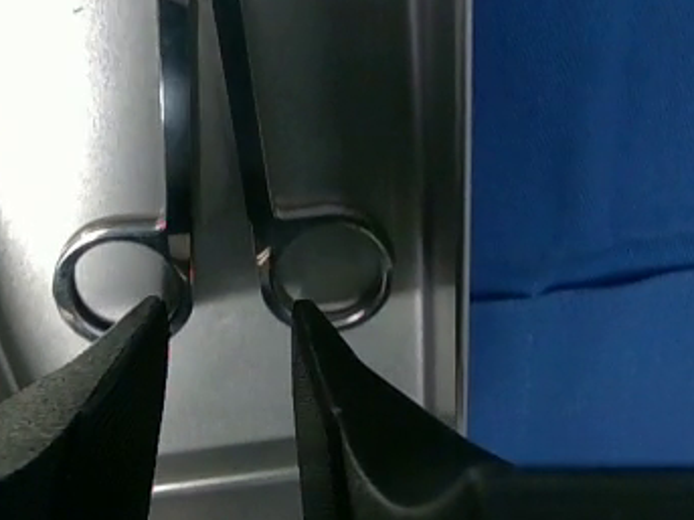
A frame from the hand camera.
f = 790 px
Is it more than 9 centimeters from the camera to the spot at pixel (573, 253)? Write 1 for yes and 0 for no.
1

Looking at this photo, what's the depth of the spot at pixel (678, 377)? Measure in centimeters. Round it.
About 18 centimeters.

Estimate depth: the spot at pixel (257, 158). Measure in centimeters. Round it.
About 14 centimeters.

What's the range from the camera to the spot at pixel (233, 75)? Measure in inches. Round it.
About 5 inches.

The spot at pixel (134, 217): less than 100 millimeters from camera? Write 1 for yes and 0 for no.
0

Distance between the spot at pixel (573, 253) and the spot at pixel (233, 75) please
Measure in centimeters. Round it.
About 8 centimeters.

